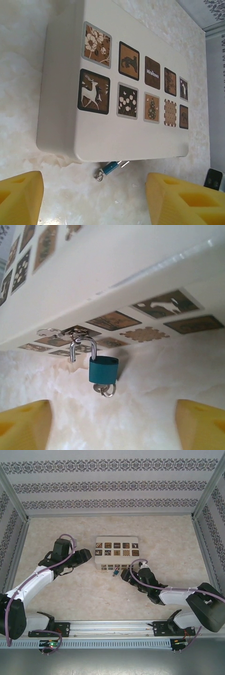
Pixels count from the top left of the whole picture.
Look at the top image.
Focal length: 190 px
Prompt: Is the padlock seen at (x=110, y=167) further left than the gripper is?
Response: Nope.

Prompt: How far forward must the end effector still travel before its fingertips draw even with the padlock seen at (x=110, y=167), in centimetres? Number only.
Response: 15

